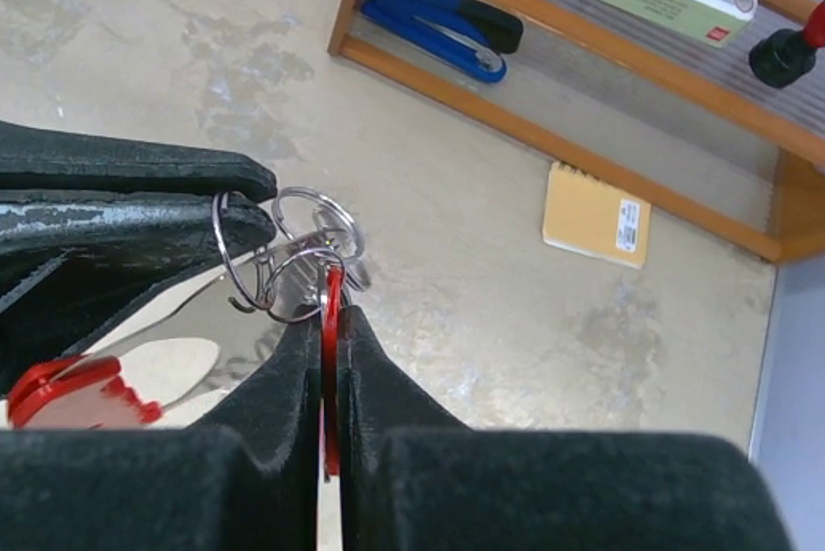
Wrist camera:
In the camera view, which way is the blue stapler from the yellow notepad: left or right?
left
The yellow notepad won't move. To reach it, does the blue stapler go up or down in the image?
down
